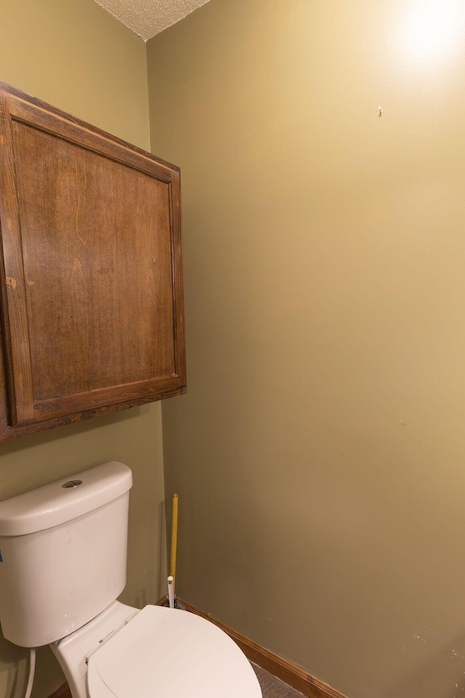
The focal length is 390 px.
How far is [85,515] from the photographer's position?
3.75 ft

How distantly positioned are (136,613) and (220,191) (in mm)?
1425

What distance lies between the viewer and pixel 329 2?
3.73 feet

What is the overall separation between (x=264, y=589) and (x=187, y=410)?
0.72m

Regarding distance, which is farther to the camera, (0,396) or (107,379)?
(107,379)

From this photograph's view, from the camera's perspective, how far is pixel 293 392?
130 centimetres

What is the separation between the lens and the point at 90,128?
1010 mm

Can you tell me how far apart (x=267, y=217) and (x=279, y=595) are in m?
1.33

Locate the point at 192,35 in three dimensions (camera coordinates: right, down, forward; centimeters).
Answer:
(-14, -111, 144)

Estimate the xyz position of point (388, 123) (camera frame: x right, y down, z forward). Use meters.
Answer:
(0.42, -0.61, 1.08)

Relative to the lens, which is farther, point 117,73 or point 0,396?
point 117,73

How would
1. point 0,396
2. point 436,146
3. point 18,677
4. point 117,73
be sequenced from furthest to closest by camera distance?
1. point 117,73
2. point 18,677
3. point 436,146
4. point 0,396

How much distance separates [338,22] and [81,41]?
2.72 ft

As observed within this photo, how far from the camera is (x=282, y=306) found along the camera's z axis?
1307 mm

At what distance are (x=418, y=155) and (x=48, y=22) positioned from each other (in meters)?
1.18

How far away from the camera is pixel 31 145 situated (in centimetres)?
89

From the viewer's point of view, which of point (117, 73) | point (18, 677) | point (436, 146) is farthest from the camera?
point (117, 73)

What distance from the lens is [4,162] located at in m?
0.84

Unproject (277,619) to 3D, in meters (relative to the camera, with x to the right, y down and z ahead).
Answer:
(0.16, 0.98, 1.40)

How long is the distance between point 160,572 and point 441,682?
1101 millimetres

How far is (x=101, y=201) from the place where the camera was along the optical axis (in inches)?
41.1

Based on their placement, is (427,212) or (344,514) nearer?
(427,212)

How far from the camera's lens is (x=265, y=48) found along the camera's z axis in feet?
4.16
